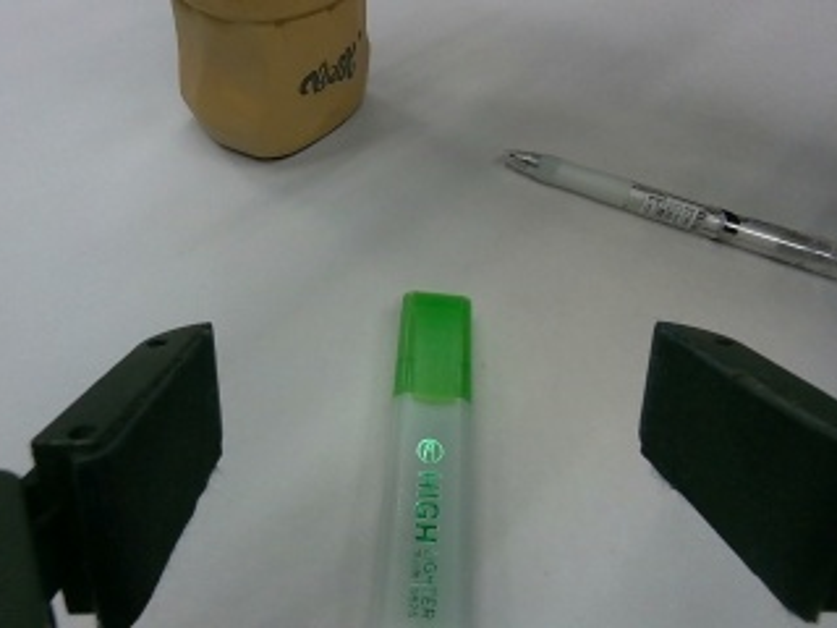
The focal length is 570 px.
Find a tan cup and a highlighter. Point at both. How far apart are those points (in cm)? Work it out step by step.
Tan cup: pixel (273, 53), depth ≈ 20.9 cm
Highlighter: pixel (427, 587), depth ≈ 14.1 cm
Offset across the image ≈ 17.2 cm
Depth offset = 20.9 - 14.1 = 6.8 cm
Distance = √(offset across the image² + depth offset²) = √(17.2² + 6.8²) = 18.5 cm
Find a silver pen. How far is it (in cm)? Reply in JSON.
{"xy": [819, 255], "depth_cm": 21.6}
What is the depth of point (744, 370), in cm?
8.0
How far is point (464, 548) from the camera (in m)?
0.150
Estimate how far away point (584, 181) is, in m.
0.237
